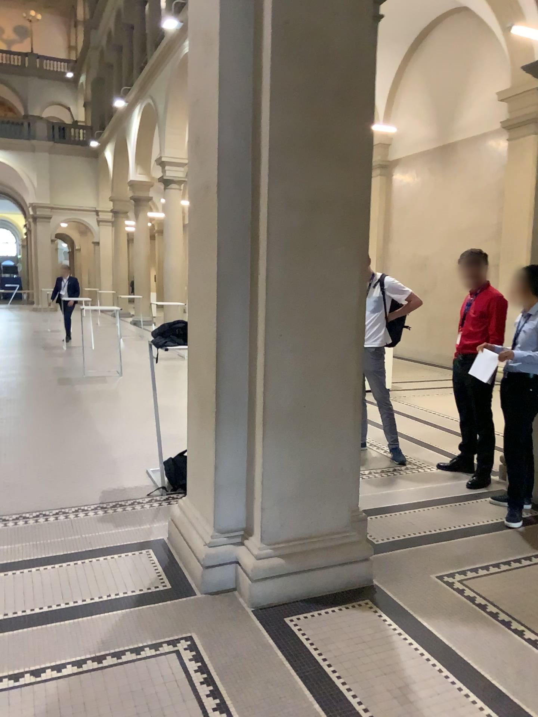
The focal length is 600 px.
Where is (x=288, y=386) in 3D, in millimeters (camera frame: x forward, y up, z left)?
(2969, -179, -103)

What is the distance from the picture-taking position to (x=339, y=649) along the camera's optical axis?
2.57 metres

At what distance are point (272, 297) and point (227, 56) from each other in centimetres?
121

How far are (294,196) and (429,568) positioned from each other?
84.3 inches

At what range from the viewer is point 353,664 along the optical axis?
8.16 feet

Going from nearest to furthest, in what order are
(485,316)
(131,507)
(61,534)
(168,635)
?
(168,635)
(61,534)
(131,507)
(485,316)

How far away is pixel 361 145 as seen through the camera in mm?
3172

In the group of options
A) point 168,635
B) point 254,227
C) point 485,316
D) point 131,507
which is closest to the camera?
point 168,635

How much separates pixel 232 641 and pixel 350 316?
66.1 inches

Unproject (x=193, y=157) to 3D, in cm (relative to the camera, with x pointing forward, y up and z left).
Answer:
(322, 105, 40)

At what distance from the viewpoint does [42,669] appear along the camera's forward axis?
7.92 feet

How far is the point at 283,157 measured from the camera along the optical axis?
2.82 m

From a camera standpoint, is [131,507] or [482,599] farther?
[131,507]

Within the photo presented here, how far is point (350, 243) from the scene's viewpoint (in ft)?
10.3

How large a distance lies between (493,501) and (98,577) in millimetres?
2778

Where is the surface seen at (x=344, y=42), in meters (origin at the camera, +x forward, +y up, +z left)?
(2.90, 1.50, -0.37)

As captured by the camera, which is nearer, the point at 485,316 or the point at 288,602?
the point at 288,602

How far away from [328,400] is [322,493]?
0.49 metres

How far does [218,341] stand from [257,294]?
38 centimetres

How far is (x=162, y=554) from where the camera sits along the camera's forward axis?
3.45m

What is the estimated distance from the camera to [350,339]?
3199mm

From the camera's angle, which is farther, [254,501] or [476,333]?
[476,333]

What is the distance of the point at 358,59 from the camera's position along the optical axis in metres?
3.04
